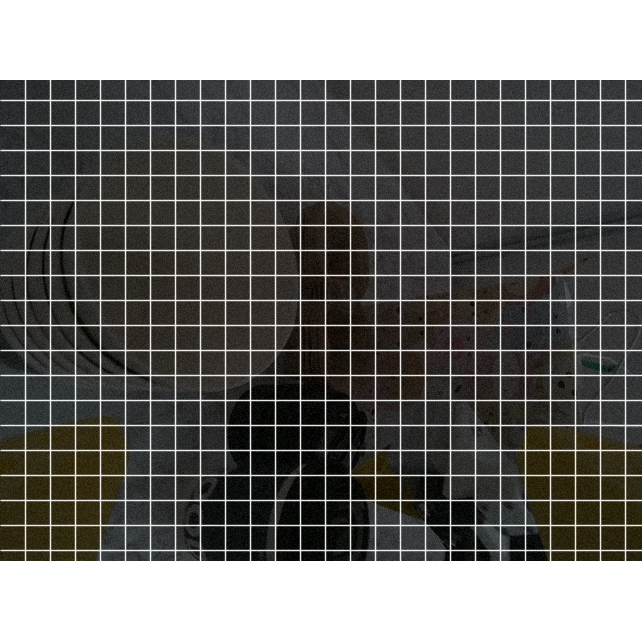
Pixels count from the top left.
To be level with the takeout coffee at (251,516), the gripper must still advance 3.0 inches.
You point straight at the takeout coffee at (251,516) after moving 1.7 inches left and 5.8 inches down.
